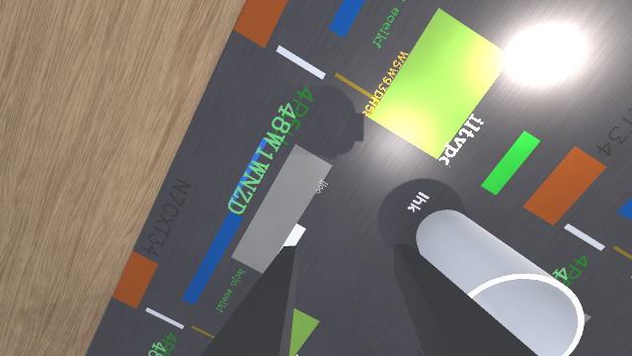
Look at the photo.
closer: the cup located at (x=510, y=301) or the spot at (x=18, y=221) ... The cup located at (x=510, y=301).
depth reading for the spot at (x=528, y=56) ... 23 cm.
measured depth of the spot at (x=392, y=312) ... 30 cm.
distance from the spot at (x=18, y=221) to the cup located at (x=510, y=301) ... 143 cm.
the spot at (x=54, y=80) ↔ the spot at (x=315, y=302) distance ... 107 cm.
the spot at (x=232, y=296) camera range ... 30 cm.
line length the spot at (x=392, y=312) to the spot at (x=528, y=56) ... 24 cm.
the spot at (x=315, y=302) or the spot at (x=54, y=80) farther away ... The spot at (x=54, y=80).
